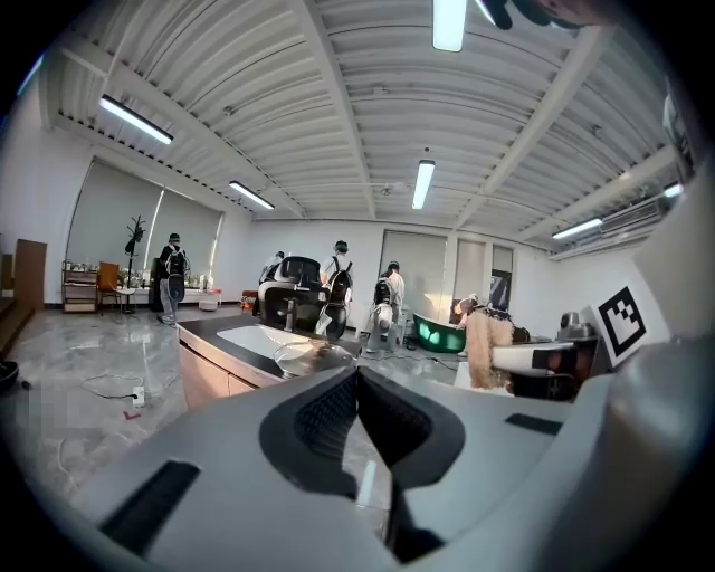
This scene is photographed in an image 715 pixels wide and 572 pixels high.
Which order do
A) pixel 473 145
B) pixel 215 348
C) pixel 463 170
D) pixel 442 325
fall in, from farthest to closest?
pixel 442 325 → pixel 463 170 → pixel 473 145 → pixel 215 348

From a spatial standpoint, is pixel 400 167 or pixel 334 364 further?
pixel 400 167

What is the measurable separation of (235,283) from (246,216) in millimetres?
2014

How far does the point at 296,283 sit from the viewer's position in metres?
1.056

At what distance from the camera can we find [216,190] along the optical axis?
307.2 cm

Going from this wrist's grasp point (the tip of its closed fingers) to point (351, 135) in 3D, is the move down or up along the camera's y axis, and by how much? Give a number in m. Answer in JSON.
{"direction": "up", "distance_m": 1.745}

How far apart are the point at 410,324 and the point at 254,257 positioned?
455.0 cm

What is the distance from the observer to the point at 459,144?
148.0 centimetres

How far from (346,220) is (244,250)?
3.208 meters

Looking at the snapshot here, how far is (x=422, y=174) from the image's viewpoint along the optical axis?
180.2 centimetres

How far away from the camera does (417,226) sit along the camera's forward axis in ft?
12.497

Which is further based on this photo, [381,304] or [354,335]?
[354,335]

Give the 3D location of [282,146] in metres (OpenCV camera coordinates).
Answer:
(-1.073, -2.018, 1.916)

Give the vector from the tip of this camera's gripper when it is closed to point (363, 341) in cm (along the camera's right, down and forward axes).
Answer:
(14.5, 105.0, 308.3)

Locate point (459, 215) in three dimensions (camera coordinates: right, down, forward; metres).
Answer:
(2.273, -1.539, 3.176)

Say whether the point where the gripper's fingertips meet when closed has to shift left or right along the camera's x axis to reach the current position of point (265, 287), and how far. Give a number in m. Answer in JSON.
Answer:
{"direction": "left", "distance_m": 0.561}

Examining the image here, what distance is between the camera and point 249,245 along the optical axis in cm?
443.7

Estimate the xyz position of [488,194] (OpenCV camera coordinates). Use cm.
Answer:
(211.6, -144.1, 206.7)

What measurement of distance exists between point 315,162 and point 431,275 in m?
3.327

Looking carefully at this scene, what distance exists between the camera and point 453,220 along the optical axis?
11.573 ft

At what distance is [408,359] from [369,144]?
10.595ft

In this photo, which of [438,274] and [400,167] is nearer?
[400,167]

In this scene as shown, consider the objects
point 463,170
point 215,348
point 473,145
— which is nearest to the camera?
point 215,348

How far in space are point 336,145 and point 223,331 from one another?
97.89 inches

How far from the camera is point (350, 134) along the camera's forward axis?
150.8 cm

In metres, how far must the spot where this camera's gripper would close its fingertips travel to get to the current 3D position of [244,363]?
0.534

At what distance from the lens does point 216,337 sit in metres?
0.557
